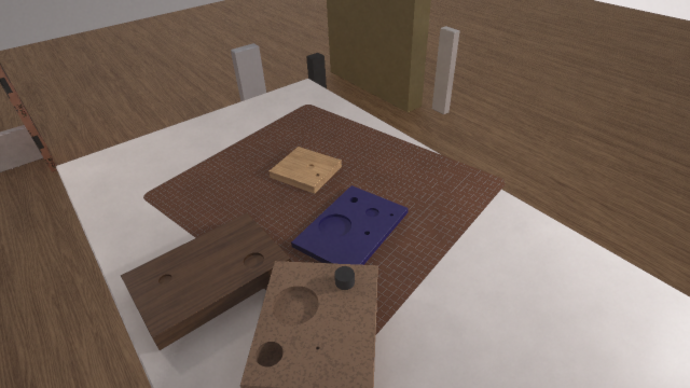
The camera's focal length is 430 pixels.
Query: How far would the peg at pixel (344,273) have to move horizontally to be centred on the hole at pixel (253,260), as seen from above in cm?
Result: 13
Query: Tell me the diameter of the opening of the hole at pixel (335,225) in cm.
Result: 5
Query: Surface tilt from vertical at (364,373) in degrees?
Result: 90
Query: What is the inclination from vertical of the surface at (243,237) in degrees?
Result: 90
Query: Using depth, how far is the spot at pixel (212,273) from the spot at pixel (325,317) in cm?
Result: 17
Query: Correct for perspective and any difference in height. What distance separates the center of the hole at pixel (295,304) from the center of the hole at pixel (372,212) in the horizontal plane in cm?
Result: 22
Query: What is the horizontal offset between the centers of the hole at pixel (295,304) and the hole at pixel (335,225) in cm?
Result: 17
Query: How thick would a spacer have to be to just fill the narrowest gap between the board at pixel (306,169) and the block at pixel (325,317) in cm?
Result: 19
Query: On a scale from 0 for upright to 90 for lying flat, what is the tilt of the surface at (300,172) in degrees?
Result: 90
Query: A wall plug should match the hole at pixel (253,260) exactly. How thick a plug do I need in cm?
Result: 3
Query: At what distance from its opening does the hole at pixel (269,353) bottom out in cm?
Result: 2
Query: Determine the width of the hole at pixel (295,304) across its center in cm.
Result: 5
